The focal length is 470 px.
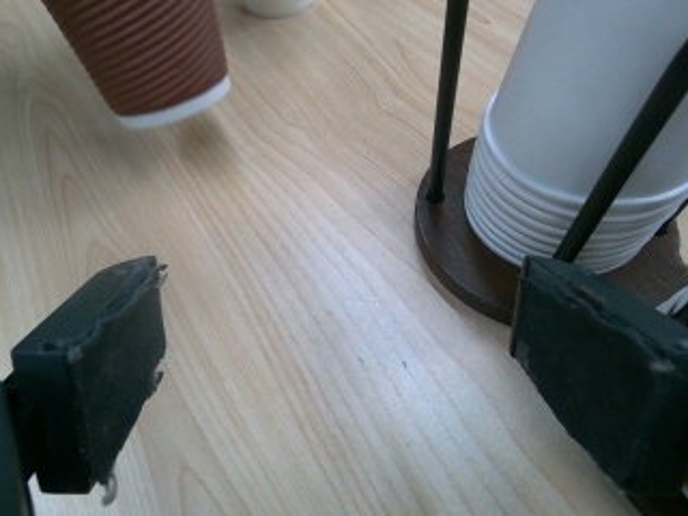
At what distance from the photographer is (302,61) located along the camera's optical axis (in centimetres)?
30.6

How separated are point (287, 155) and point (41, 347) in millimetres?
211

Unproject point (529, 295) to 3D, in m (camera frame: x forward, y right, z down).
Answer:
(0.094, 0.036, 0.007)

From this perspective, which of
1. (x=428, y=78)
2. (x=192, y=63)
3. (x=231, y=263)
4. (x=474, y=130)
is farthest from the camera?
(x=428, y=78)

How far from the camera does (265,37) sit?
0.32 m

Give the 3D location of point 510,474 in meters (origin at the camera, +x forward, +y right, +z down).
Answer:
(0.169, 0.058, 0.076)

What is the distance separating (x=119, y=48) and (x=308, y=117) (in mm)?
116

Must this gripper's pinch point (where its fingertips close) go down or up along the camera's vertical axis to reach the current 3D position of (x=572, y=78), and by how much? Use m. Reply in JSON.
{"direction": "up", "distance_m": 0.059}

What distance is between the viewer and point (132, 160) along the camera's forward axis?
0.26 meters

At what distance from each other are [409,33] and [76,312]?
30.5 centimetres

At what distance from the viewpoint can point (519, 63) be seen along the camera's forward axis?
0.515 feet

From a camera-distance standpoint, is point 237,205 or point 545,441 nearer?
point 545,441

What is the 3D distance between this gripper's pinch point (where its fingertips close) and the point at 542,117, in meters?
0.09

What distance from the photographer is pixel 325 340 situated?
0.20 m

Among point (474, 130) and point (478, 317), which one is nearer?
point (478, 317)

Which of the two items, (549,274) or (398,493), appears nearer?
(549,274)

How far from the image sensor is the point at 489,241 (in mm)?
202

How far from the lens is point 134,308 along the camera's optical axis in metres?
0.08

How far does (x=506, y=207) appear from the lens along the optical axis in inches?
7.16

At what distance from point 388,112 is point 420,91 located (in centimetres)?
2.6

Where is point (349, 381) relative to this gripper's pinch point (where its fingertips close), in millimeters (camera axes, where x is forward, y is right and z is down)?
(76, 4, 41)

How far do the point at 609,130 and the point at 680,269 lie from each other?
0.09 meters

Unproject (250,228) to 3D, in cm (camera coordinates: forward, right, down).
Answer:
(23.2, -4.7, -1.5)

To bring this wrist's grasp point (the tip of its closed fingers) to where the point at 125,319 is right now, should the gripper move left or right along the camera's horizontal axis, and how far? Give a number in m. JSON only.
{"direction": "left", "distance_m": 0.034}

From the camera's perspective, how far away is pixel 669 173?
152 millimetres

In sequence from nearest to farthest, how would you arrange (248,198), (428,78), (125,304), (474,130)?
(125,304), (248,198), (474,130), (428,78)

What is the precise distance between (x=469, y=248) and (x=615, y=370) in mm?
136
